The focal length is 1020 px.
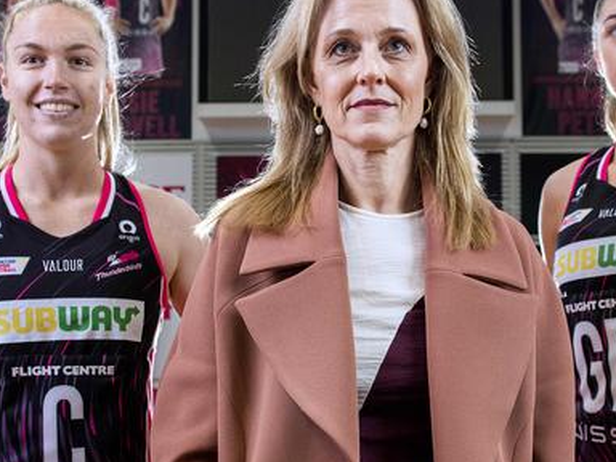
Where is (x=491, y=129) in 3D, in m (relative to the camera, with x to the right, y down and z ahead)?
(1.68, -0.93, 9.22)

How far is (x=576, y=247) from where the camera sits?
218 centimetres

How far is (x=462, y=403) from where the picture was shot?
1.42m

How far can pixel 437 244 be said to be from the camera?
5.02 ft

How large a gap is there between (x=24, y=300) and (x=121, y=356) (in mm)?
227

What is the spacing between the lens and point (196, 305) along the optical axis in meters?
1.52

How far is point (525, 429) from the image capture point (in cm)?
149

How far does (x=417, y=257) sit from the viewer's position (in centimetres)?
157

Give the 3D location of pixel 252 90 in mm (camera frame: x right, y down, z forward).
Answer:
(-486, -1238, 9000)

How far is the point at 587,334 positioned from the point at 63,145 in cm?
118

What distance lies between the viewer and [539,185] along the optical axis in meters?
9.10

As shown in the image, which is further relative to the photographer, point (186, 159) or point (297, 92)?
point (186, 159)

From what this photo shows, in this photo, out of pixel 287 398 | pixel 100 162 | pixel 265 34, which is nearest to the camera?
pixel 287 398

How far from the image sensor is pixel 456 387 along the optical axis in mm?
1425

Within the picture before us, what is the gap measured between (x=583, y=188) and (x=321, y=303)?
1070 mm

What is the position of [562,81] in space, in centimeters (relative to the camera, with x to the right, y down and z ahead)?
(233, -137, 918)

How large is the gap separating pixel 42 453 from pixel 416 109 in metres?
1.08

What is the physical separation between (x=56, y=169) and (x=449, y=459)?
121 cm

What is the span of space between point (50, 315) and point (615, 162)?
129 centimetres

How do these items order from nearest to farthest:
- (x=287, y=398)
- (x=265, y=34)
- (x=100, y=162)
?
(x=287, y=398), (x=100, y=162), (x=265, y=34)

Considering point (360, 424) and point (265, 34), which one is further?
point (265, 34)

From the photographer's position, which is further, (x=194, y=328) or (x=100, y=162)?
(x=100, y=162)

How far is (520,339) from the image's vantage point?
1468 millimetres
